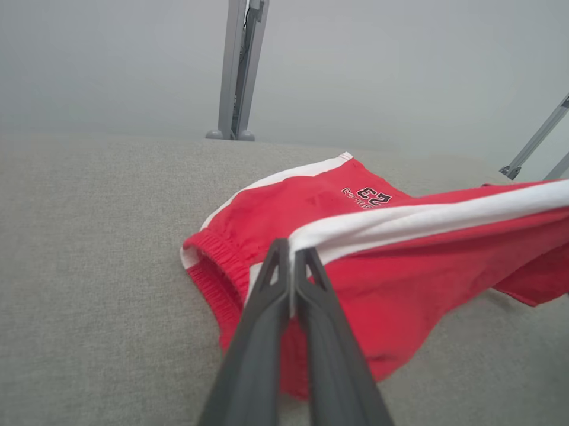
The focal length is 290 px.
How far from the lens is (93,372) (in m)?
0.163

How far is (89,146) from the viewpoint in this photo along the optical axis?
13.34 inches

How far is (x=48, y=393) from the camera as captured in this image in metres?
0.152

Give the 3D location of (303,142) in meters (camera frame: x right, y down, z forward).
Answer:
(0.052, -0.192, 0.783)

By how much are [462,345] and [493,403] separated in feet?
0.148

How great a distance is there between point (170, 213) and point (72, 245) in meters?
0.078

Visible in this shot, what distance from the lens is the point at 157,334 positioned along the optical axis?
185 millimetres

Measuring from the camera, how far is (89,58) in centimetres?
54.2

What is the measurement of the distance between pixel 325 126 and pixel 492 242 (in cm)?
66.6

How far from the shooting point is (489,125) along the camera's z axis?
88.4cm

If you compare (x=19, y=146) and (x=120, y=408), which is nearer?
(x=120, y=408)

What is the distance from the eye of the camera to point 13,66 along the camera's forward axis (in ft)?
1.703

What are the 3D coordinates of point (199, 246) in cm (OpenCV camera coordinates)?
(-5.8, 2.3, 20.2)

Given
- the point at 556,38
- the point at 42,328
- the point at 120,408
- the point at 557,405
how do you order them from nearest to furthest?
1. the point at 120,408
2. the point at 42,328
3. the point at 557,405
4. the point at 556,38

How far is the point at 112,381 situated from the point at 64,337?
42 millimetres

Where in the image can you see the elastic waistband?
(208, 265)

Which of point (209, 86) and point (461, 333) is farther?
point (209, 86)

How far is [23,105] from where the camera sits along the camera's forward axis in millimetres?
566
